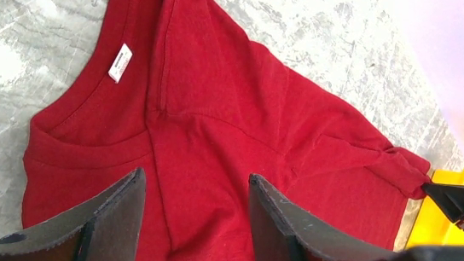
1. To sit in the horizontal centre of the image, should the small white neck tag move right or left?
Right.
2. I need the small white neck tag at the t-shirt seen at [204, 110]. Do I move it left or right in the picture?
Right.
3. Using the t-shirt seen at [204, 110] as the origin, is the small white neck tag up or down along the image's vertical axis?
Up.
